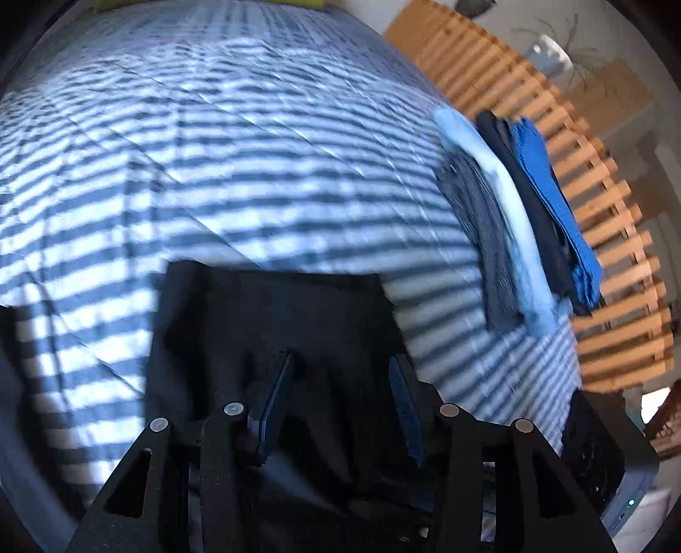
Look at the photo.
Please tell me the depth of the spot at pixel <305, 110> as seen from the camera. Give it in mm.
about 208 millimetres
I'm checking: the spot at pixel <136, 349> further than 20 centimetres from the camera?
nope
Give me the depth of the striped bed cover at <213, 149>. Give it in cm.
about 15.1 centimetres
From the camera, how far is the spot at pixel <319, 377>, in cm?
about 13.3 centimetres
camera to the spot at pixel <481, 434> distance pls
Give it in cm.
about 6.5 centimetres
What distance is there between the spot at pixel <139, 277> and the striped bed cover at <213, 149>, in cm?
about 10.4 centimetres
